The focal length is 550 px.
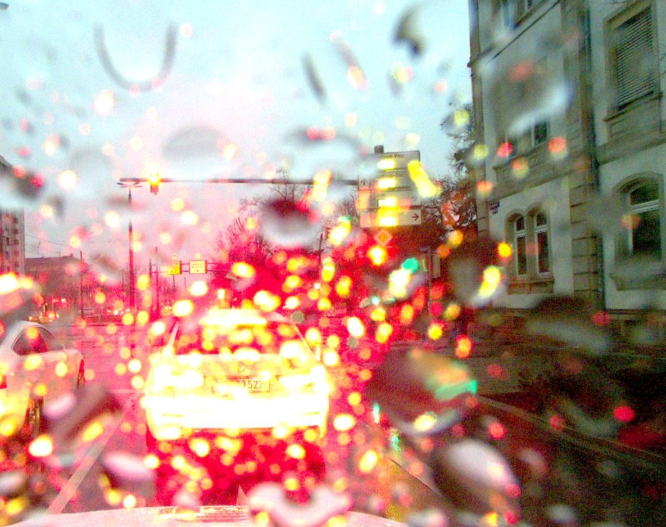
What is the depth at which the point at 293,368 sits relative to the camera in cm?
499

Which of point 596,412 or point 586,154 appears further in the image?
point 586,154

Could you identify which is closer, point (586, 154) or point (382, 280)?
point (586, 154)

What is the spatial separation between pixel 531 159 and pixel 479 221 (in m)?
2.30

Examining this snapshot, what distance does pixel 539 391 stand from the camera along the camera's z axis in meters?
8.13

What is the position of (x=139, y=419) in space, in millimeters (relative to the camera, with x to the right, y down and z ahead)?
(-1748, 1388, 4577)

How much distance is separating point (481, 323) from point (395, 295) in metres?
65.5

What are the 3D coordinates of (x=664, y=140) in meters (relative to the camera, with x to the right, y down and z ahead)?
(6.43, -2.43, 13.54)

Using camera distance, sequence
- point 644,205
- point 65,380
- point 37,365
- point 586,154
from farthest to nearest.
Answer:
point 586,154 > point 644,205 > point 65,380 > point 37,365

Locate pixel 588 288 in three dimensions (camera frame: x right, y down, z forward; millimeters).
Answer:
(5874, 664, 15318)

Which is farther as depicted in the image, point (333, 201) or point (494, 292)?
point (494, 292)

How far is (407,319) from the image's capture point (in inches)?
1529

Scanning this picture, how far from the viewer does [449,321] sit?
18.1m

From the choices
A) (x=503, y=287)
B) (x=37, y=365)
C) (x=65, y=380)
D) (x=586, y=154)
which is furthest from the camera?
(x=503, y=287)

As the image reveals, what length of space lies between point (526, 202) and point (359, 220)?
4.71m

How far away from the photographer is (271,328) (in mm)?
5015

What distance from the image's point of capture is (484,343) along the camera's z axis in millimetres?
18041

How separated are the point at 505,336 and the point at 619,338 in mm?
4433

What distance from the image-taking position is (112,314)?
136ft

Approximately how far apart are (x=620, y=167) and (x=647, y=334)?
3.76 m

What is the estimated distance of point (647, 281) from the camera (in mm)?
14013

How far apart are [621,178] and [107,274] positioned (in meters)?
40.7

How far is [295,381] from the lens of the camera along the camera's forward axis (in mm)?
4963
